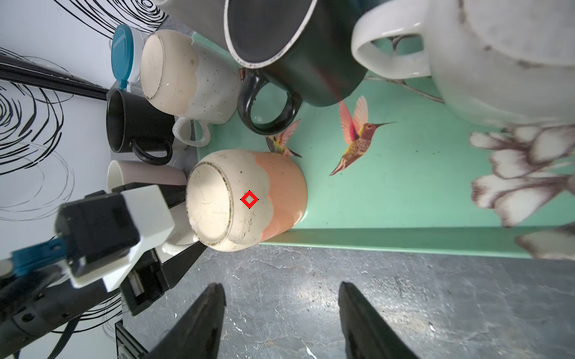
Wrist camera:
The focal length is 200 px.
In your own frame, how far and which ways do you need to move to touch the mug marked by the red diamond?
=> left 2.4 cm, up 0.2 cm, forward 7.4 cm
